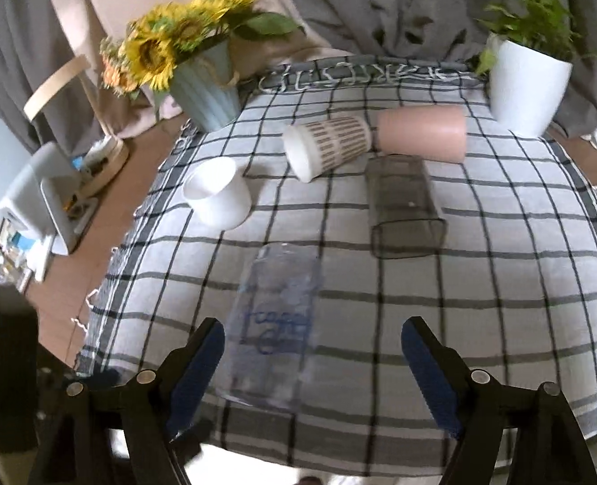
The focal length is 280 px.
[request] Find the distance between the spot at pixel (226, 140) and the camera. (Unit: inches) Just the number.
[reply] 17.5
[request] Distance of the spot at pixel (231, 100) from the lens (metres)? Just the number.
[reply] 0.456
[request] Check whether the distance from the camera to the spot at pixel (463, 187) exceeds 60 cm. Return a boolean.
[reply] False
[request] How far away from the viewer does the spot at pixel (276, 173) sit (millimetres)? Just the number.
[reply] 357
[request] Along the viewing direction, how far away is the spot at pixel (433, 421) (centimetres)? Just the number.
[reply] 15.9
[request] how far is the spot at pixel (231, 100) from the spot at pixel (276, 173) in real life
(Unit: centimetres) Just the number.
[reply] 22.2
